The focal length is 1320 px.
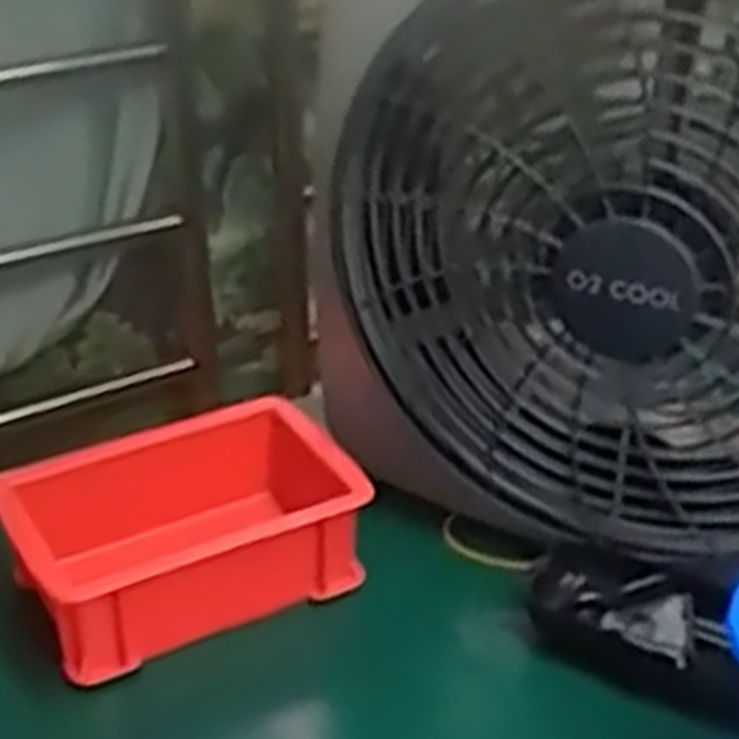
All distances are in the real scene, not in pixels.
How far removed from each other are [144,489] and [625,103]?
0.908 ft

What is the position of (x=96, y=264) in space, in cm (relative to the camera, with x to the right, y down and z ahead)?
(-33.1, -12.7, 158.0)

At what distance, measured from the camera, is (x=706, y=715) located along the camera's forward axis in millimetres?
526

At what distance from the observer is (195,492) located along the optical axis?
2.067 ft

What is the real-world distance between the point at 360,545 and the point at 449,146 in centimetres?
19.3

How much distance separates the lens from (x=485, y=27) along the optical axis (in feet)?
1.710

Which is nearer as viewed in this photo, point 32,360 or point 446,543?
point 446,543

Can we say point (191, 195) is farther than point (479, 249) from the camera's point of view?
Yes

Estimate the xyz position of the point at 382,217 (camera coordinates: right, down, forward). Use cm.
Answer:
(0.6, -6.7, 58.1)

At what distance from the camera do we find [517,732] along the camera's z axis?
0.579 meters

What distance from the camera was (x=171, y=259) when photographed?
161.0cm

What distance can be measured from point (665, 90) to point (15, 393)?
1.257 m

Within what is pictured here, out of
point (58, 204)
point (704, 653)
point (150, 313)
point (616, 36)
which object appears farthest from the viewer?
point (150, 313)

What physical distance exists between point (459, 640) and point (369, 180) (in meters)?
0.213

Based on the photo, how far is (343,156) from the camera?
0.583m

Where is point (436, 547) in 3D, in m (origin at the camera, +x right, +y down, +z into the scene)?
(0.031, 0.083, 0.617)

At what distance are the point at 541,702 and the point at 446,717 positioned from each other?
46 millimetres

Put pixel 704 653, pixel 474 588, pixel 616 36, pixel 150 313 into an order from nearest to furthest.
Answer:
pixel 616 36, pixel 704 653, pixel 474 588, pixel 150 313

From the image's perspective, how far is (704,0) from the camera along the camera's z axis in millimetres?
493

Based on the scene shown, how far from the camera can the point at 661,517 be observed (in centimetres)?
61.2

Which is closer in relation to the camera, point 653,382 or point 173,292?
point 653,382

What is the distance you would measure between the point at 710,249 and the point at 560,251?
0.192ft

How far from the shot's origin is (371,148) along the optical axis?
0.569 metres
